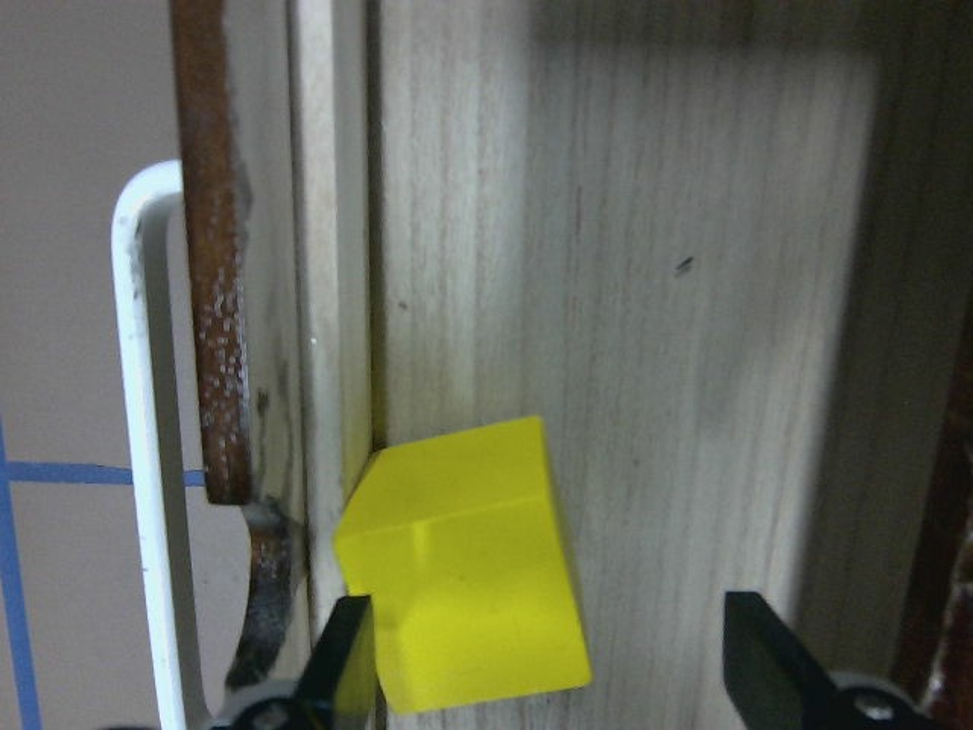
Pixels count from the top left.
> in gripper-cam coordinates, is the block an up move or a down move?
up
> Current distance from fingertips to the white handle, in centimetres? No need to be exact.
~13cm
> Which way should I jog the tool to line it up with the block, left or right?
left
